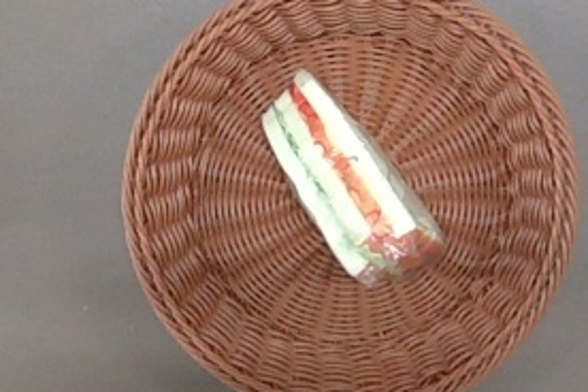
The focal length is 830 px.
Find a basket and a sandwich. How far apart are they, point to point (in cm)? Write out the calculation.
Basket: pixel (203, 284), depth ≈ 57.8 cm
Sandwich: pixel (348, 180), depth ≈ 48.1 cm
Difference in the image plane ≈ 11.8 cm
Depth difference = 57.8 − 48.1 = 9.7 cm
Total distance = √(difference in the image plane² + depth difference²) = √(11.8² + 9.7²) = 15.3 cm
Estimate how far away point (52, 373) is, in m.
0.62
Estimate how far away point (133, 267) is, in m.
0.60
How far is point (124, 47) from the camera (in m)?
0.57
